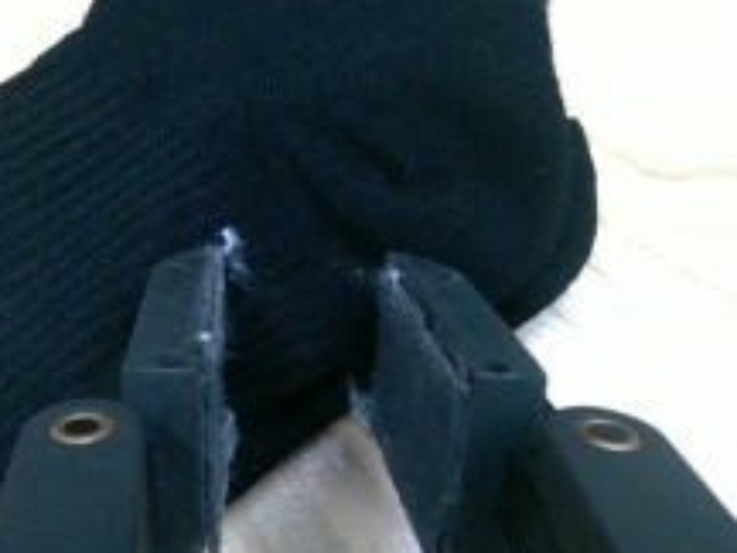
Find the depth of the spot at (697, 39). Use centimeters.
About 15.9 centimeters
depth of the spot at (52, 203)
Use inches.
About 4.0 inches
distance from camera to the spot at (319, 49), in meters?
About 0.127 meters
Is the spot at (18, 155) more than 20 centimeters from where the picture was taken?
No
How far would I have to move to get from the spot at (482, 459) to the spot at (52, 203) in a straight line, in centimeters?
About 6.9 centimeters
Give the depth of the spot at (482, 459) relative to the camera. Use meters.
About 0.073 meters
